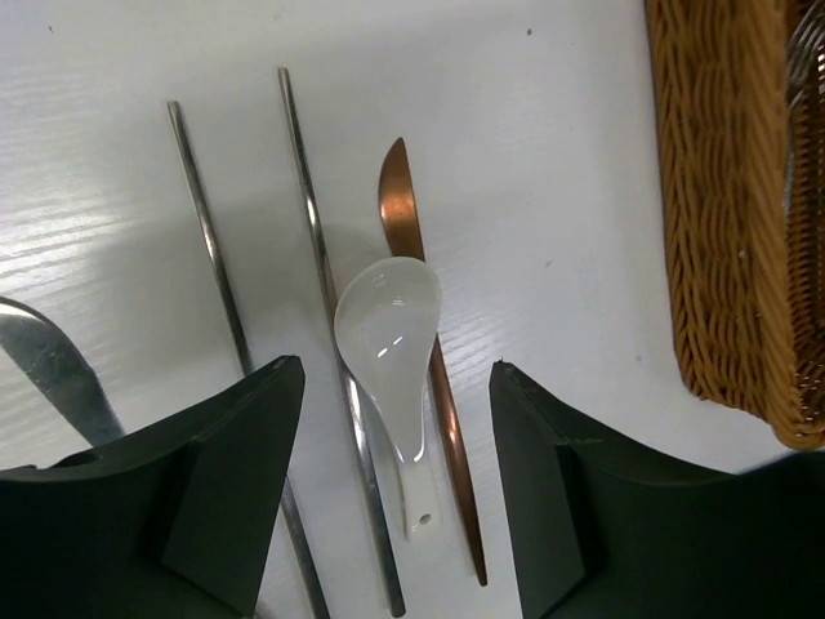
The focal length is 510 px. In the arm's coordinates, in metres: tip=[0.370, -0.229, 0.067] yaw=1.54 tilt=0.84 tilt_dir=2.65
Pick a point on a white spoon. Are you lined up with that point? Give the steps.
White spoon: at (388, 310)
Going straight down, the gripper lands at: (348, 345)
Error right in the picture: about 0.014 m
Error up in the picture: about 0.012 m
Picture right, in the arm's axes = (cos(yaw), sin(yaw)) = (cos(1.54), sin(1.54)) = (0.031, 1.000)
Picture up, in the arm's axes = (-sin(yaw), cos(yaw)) = (-1.000, 0.031)
Move = error right * picture right + error up * picture up = 0.014 * (0.031, 1.000) + 0.012 * (-1.000, 0.031) = (-0.012, 0.014) m
New position = tip + move = (0.370, -0.229) + (-0.012, 0.014) = (0.358, -0.215) m
Distance to move = sqrt((-0.012)^2 + 0.014^2) = 0.018 m
Lined up (within 0.02 m)? 0.018 < 0.02, so yes
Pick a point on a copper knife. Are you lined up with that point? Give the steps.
Copper knife: at (396, 199)
Going straight down, the gripper lands at: (348, 345)
Error right in the picture: about 0.023 m
Error up in the picture: about 0.053 m
Picture right, in the arm's axes = (cos(yaw), sin(yaw)) = (cos(1.54), sin(1.54)) = (0.031, 1.000)
Picture up, in the arm's axes = (-sin(yaw), cos(yaw)) = (-1.000, 0.031)
Move = error right * picture right + error up * picture up = 0.023 * (0.031, 1.000) + 0.053 * (-1.000, 0.031) = (-0.052, 0.025) m
New position = tip + move = (0.370, -0.229) + (-0.052, 0.025) = (0.318, -0.204) m
Distance to move = sqrt((-0.052)^2 + 0.025^2) = 0.058 m
Lined up (within 0.02 m)? 0.058 >= 0.02, so no
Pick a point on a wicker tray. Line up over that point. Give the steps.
Wicker tray: at (745, 276)
Going straight down, the gripper lands at: (348, 345)
Error right in the picture: about 0.172 m
Error up in the picture: about 0.022 m
Picture right, in the arm's axes = (cos(yaw), sin(yaw)) = (cos(1.54), sin(1.54)) = (0.031, 1.000)
Picture up, in the arm's axes = (-sin(yaw), cos(yaw)) = (-1.000, 0.031)
Move = error right * picture right + error up * picture up = 0.172 * (0.031, 1.000) + 0.022 * (-1.000, 0.031) = (-0.017, 0.173) m
New position = tip + move = (0.370, -0.229) + (-0.017, 0.173) = (0.353, -0.056) m
Distance to move = sqrt((-0.017)^2 + 0.173^2) = 0.174 m
Lined up to begin with (within 0.02 m)? 0.174 >= 0.02, so no
